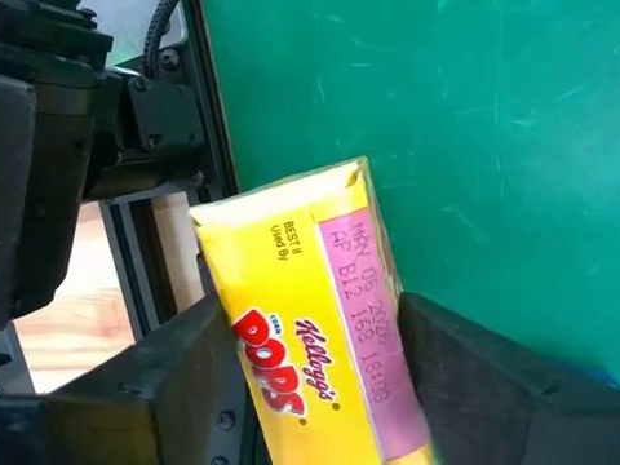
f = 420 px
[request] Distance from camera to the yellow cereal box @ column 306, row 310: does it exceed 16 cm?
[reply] no
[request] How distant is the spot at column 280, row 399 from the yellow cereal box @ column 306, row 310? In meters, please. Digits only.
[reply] 0.023
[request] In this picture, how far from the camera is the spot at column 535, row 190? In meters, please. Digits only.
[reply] 0.191
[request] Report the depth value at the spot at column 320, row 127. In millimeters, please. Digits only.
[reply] 202
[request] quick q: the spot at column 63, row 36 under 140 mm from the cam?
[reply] yes
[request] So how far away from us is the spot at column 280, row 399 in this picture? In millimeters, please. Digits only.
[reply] 93
